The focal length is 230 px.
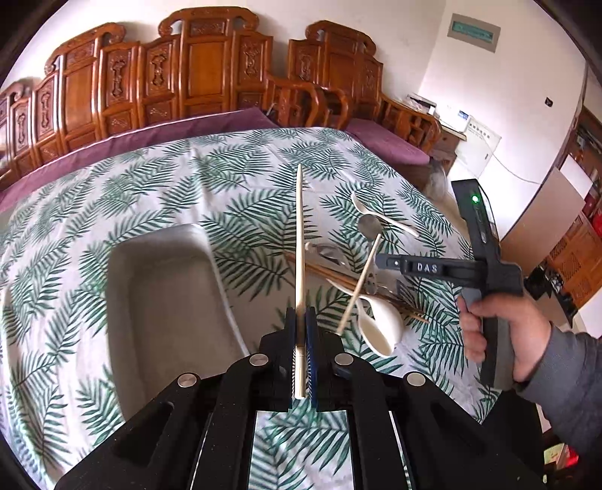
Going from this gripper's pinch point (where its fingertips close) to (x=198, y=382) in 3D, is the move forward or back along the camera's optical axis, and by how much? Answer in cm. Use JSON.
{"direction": "back", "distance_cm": 6.4}

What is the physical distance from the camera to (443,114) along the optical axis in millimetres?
1332

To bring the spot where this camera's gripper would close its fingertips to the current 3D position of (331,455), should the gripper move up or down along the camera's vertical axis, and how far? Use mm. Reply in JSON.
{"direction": "down", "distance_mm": 153}

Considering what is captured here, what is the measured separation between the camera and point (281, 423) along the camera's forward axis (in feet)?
0.575

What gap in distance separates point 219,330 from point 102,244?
23.7 centimetres

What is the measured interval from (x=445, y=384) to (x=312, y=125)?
826 millimetres

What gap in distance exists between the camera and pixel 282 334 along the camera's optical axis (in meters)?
0.099

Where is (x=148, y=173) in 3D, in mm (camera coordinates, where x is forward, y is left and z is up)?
(380, 313, 170)

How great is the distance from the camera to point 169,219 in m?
0.309

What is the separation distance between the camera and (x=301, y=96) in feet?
2.486

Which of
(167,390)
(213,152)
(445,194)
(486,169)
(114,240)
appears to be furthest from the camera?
(445,194)

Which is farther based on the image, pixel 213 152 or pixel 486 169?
pixel 486 169

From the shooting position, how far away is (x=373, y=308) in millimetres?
243

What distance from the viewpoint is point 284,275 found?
0.286 meters

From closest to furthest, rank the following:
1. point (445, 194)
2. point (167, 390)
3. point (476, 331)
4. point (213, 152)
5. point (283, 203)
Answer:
point (167, 390), point (476, 331), point (283, 203), point (213, 152), point (445, 194)

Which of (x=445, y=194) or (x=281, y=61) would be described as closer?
(x=281, y=61)

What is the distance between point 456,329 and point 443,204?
171.2 centimetres

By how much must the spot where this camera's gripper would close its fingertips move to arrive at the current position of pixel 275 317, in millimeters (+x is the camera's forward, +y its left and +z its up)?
(119, 28, -32)

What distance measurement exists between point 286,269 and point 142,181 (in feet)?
1.119

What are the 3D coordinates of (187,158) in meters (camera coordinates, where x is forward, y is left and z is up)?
(0.434, 0.249, 0.217)

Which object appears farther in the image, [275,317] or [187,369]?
[275,317]

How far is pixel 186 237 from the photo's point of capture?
248 mm

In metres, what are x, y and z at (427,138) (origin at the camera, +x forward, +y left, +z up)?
(1.096, -0.750, 0.697)

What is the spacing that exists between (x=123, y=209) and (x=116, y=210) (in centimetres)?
1.8

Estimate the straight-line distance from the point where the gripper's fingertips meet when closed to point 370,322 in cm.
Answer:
15.1

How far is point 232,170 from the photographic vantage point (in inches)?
16.62

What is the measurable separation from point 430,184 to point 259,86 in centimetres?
135.7
